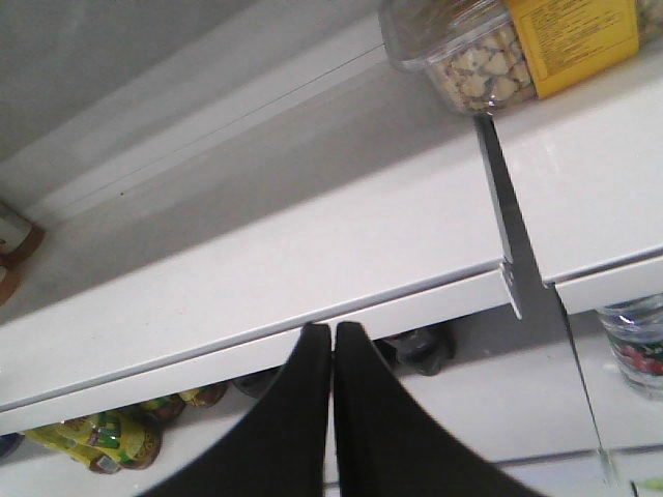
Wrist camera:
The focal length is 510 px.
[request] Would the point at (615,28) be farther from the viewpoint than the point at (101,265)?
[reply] No.
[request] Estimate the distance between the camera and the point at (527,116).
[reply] 40.0cm.
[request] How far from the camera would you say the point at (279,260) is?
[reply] 46.2cm.
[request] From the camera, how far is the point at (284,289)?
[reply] 42.9cm.
